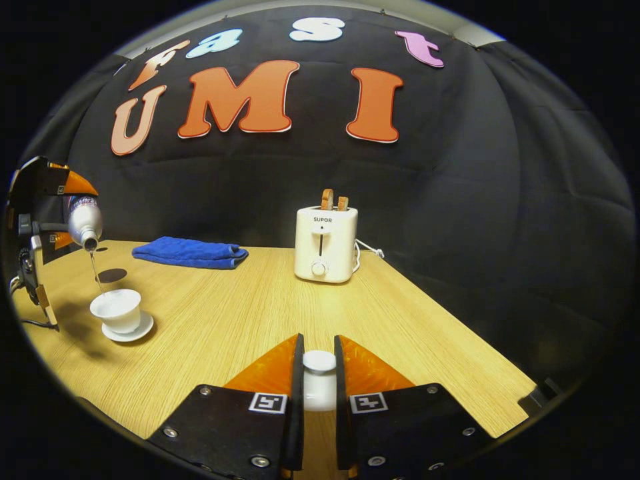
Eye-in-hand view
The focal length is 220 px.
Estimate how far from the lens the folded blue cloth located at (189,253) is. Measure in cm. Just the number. 50.1
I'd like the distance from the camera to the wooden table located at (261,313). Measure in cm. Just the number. 30.6
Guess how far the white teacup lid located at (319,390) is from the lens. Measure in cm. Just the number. 8.5
